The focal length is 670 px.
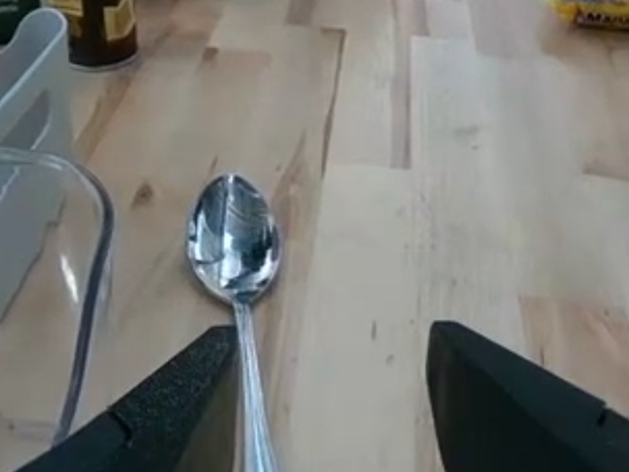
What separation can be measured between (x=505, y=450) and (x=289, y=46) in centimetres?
38.8

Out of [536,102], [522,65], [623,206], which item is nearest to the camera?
[623,206]

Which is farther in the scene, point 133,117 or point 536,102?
point 536,102

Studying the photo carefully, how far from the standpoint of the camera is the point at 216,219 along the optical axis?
0.909 feet

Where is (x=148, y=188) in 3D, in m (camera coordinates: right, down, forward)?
(-0.080, -0.023, 0.320)

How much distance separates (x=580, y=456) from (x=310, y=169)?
28.0 centimetres

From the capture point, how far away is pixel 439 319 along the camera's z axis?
0.271 m

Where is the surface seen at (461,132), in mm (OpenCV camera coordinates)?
(80, -57, 373)

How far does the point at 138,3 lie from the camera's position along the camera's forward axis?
471 mm

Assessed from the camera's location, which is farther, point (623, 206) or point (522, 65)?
point (522, 65)

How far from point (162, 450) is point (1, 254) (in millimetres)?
205

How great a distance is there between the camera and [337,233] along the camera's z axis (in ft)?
0.999

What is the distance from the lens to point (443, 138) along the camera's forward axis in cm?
36.8

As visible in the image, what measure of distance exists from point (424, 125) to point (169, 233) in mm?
160

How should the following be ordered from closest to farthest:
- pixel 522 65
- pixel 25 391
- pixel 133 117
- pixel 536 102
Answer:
pixel 25 391
pixel 133 117
pixel 536 102
pixel 522 65

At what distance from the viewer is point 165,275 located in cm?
27.8

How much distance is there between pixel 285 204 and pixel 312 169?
3.2cm

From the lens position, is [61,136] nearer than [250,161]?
Yes

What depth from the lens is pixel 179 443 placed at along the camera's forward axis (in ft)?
0.218

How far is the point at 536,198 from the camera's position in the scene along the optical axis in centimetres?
33.4

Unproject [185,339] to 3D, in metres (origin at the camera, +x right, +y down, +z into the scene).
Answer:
(-0.049, 0.039, 0.254)

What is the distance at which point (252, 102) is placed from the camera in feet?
1.252

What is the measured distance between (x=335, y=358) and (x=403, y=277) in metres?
0.053
